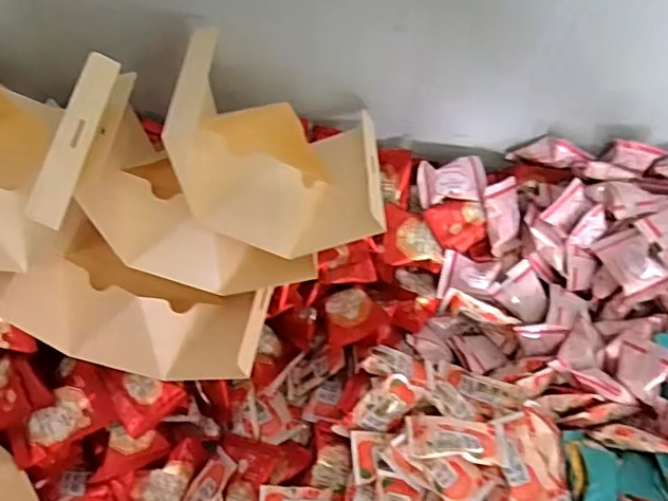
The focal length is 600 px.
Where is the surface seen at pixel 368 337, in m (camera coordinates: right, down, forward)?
(0.028, 0.072, 0.491)

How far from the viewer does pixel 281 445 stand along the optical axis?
0.505 meters

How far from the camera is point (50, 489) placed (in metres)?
0.482

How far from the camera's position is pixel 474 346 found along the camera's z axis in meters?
0.534

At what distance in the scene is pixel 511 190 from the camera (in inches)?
20.61

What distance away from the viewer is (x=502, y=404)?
0.486 meters

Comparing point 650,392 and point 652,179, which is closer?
point 650,392

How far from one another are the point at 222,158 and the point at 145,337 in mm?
148

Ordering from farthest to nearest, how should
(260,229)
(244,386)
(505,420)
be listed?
(244,386), (505,420), (260,229)

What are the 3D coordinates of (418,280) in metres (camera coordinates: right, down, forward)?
(0.076, 0.027, 0.541)

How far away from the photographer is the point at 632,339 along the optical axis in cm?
48.4

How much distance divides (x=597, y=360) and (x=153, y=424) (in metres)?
0.363

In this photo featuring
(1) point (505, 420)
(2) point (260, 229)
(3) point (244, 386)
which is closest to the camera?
(2) point (260, 229)

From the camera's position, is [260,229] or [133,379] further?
[133,379]

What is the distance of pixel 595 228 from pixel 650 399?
14.5cm

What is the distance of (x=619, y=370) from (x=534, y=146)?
0.201 metres

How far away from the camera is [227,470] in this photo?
0.479m

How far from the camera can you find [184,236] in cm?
43.0

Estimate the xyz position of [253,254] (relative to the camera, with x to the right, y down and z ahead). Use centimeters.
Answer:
(-6.1, 0.3, 45.1)

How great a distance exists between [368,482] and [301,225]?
0.205 metres

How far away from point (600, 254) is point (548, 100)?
145 mm

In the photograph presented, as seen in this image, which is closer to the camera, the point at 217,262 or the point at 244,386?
the point at 217,262

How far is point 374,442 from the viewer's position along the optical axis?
477 millimetres
